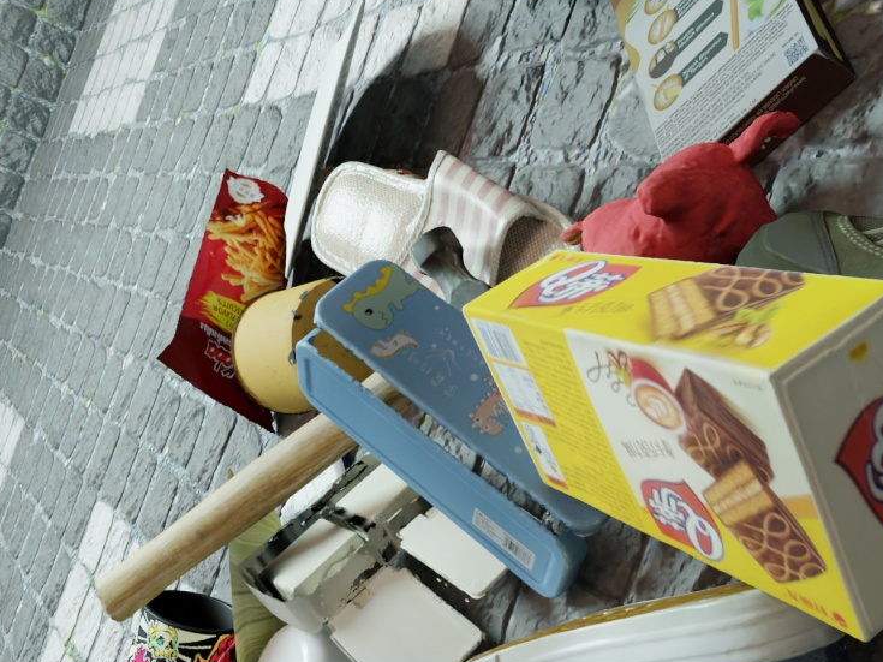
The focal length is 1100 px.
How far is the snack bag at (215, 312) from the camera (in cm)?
97.9
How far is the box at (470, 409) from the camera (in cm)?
62.6
